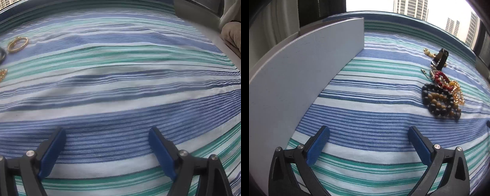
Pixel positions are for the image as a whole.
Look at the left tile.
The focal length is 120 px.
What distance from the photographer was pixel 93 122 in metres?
0.120

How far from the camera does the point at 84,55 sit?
0.187 metres

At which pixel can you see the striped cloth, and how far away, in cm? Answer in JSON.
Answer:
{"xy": [118, 80], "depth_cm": 15.8}

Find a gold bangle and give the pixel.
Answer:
[18,44]

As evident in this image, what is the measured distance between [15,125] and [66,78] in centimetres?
9.2

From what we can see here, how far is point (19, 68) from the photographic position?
0.160m

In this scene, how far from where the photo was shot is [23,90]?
13.3cm

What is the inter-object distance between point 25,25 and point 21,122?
1.570 feet

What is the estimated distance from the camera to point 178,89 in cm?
16.0

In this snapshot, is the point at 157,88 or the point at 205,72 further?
the point at 205,72

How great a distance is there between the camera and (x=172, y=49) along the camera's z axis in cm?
22.9

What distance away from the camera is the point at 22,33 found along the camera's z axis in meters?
0.271

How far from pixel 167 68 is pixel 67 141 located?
0.176m

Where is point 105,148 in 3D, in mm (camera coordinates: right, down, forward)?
(-13, 46, 107)

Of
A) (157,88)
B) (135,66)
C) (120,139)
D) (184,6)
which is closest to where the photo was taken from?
(120,139)

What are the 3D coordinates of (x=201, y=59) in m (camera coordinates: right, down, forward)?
(0.189, -0.086, 0.226)

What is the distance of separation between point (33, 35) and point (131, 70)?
0.307 meters

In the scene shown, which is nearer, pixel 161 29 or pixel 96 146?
pixel 96 146

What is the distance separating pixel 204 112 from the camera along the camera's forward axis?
5.55 inches
